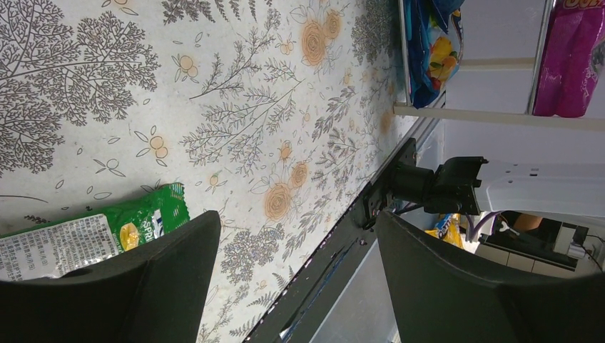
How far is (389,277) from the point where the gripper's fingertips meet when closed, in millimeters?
50

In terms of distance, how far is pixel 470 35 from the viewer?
2.057 feet

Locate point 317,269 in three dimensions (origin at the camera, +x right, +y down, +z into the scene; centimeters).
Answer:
(1.8, 12.8, 41.4)

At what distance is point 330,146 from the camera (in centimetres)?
38.6

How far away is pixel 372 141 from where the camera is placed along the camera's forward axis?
0.47m

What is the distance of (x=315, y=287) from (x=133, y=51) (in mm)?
348

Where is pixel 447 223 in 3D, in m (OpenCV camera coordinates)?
(0.412, 0.139, 0.876)

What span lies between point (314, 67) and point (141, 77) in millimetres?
187

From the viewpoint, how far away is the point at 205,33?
0.740ft

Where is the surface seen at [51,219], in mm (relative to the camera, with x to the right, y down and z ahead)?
(-145, 26, 174)

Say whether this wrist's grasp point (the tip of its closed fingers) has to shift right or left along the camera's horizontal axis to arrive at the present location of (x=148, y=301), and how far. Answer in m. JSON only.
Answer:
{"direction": "left", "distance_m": 0.038}

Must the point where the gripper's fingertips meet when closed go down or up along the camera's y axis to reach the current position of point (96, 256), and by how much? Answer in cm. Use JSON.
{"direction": "down", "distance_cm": 2.8}

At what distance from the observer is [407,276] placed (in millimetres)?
107

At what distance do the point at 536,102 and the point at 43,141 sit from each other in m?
0.49

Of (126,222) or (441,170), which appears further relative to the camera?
(441,170)

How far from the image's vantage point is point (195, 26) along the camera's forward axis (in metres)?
0.22

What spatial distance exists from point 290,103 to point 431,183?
0.983 feet

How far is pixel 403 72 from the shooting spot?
1.689ft

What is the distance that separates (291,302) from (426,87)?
363mm

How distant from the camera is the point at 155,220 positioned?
0.678ft

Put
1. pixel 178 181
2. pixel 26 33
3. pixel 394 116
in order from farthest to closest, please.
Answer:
pixel 394 116, pixel 178 181, pixel 26 33

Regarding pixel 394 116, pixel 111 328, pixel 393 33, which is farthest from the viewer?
pixel 394 116

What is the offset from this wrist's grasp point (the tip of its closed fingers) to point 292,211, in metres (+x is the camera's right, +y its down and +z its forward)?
(-0.011, 0.023, 0.200)

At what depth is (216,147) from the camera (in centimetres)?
25.3

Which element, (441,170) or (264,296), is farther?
(441,170)

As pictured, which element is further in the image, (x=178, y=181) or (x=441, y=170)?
(x=441, y=170)

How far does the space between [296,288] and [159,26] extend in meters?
0.32
